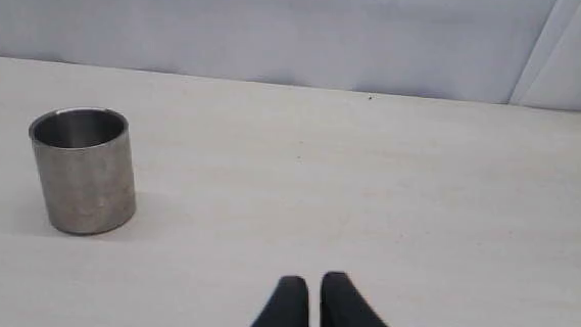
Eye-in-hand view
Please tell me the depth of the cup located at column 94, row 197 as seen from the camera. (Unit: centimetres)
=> Approx. 39.7 cm.
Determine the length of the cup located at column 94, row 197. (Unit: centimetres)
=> Approx. 10.3 cm.
